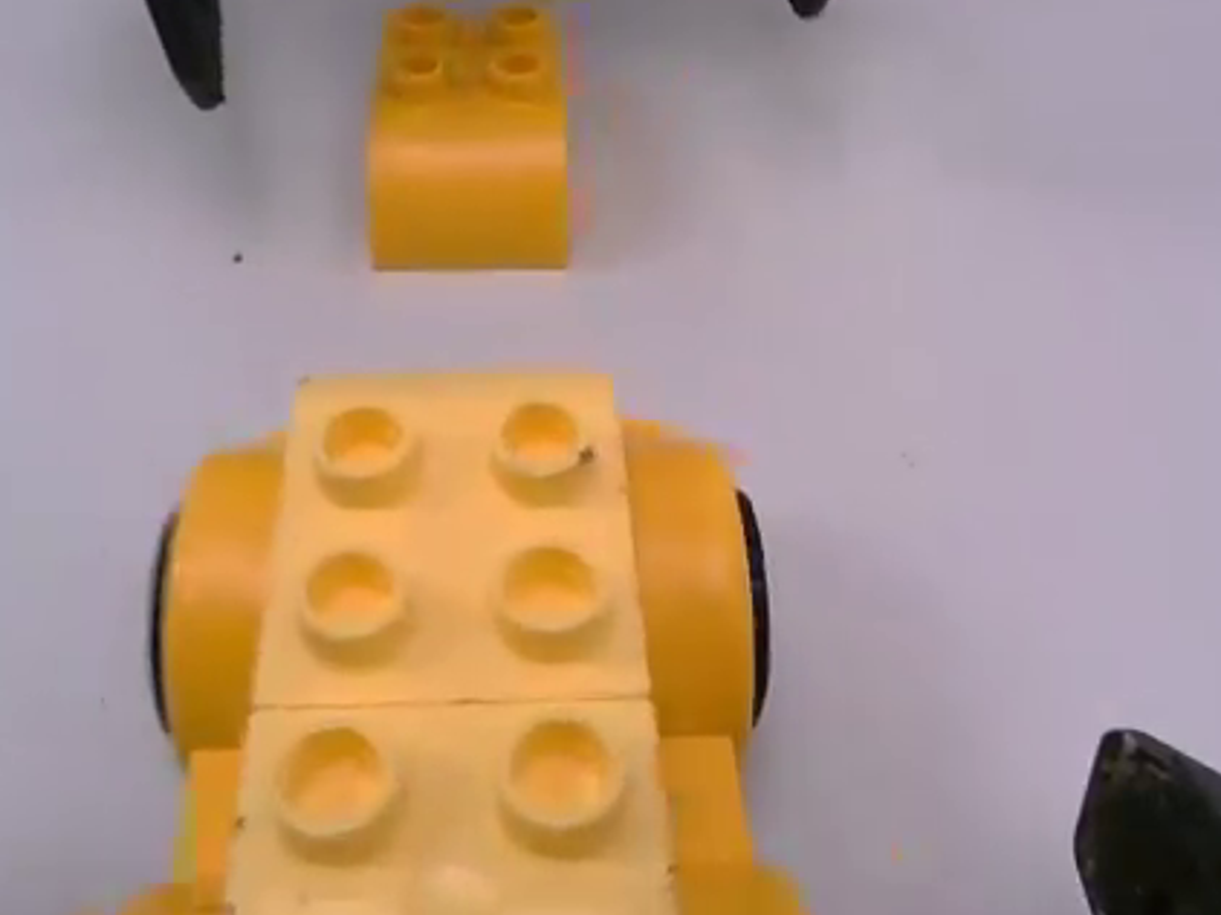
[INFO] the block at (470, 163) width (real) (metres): 0.031
